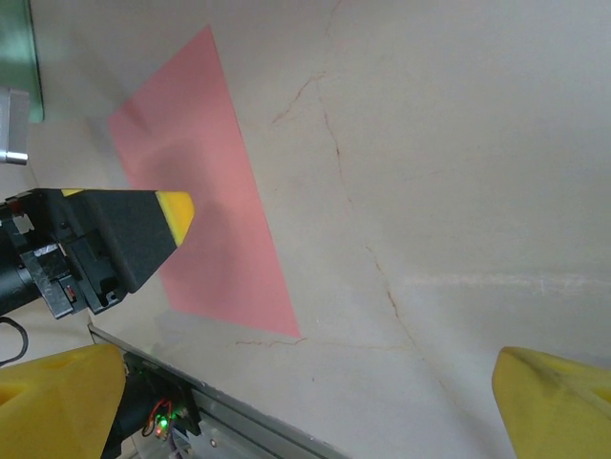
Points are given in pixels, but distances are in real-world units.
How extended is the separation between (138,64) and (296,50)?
163 mm

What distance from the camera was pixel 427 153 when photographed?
0.145 metres

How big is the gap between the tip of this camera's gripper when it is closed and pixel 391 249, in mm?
89

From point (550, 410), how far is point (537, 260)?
6.9 cm

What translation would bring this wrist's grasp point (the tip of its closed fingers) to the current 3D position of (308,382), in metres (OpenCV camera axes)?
(0.002, 0.070, 0.159)

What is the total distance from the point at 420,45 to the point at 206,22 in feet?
0.435

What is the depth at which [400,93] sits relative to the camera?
144 mm

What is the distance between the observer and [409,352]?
0.183 m

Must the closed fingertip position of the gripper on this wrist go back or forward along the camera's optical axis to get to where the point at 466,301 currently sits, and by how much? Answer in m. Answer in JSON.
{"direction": "forward", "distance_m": 0.059}

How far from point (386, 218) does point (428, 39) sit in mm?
72

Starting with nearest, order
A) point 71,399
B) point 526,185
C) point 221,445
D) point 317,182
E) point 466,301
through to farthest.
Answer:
point 71,399 < point 526,185 < point 466,301 < point 317,182 < point 221,445

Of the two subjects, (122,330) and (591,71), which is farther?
(122,330)

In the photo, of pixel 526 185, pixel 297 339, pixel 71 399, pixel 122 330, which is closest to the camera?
pixel 71 399

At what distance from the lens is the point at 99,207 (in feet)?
0.622

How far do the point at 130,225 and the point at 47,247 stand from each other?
4.4cm

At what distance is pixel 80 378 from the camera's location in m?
0.078

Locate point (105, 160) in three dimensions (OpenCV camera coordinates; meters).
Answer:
(-0.205, -0.072, 0.385)

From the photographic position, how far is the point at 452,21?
0.405 feet

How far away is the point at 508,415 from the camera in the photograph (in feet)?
0.291

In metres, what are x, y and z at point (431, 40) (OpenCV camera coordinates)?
(0.045, -0.066, 0.130)

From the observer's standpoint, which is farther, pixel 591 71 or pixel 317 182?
pixel 317 182

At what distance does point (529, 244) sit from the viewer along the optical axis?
0.423 feet

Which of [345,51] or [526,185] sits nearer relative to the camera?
[526,185]

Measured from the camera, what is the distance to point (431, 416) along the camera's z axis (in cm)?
18.5

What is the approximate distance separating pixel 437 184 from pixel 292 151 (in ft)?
0.259

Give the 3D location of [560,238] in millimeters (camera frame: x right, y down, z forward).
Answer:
(84, 3, 122)

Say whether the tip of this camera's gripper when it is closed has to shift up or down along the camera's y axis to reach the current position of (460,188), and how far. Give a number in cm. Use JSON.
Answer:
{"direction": "up", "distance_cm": 4.9}
